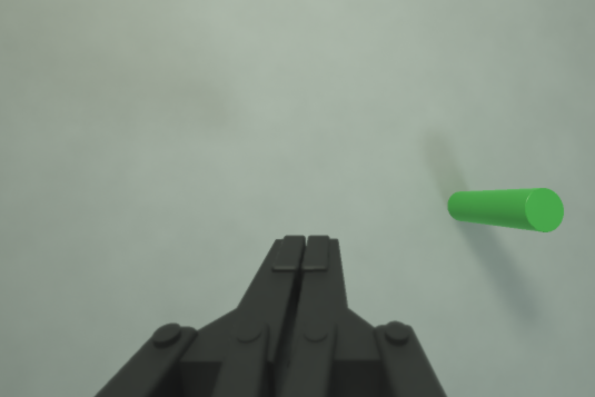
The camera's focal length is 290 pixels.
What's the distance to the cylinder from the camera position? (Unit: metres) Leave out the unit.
0.181
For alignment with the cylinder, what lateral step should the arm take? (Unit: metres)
right 0.117
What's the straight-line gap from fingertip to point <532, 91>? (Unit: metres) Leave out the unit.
0.285
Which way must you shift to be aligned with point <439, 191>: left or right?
right
